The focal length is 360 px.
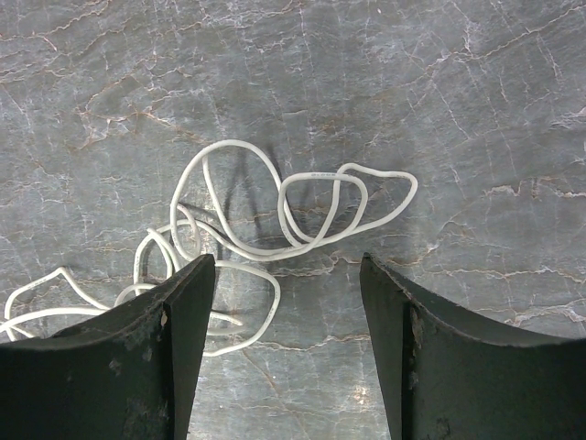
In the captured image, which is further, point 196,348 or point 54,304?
point 54,304

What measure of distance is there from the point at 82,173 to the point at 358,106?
0.151 metres

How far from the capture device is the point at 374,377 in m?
0.183

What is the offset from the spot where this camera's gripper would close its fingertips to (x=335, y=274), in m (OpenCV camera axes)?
(0.025, 0.009, 0.033)

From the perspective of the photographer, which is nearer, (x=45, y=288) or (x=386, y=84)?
(x=386, y=84)

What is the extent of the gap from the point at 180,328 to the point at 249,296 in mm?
86

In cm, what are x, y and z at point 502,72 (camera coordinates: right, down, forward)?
(9.9, -6.9, 16.6)

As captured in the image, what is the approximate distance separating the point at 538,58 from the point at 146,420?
0.208 meters

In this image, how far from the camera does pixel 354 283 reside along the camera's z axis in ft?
0.594

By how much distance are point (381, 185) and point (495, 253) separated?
64 mm

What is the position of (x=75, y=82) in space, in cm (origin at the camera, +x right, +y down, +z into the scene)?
(-11.7, -7.5, 19.2)

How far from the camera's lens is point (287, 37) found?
17.7 centimetres

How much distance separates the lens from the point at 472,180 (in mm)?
171

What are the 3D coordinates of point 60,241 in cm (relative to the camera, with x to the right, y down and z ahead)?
(-12.9, 1.2, 19.9)

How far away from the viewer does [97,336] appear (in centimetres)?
7.2

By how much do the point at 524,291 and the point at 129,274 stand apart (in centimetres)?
20.3

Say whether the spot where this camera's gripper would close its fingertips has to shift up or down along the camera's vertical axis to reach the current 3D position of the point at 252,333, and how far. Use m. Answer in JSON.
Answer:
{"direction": "down", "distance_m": 0.041}

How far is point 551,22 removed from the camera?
0.533 ft

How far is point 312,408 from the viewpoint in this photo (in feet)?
0.618

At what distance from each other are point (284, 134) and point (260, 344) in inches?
4.33

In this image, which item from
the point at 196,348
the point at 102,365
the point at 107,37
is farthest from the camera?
the point at 107,37

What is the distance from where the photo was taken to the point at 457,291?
0.575 ft

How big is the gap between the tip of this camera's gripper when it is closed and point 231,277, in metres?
0.050

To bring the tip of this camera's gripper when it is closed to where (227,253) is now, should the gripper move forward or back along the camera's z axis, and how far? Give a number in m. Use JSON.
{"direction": "forward", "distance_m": 0.039}

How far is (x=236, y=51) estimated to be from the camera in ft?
0.591

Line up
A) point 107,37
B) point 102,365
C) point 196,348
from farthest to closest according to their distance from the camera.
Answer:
1. point 107,37
2. point 196,348
3. point 102,365

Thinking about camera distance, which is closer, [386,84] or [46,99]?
[386,84]
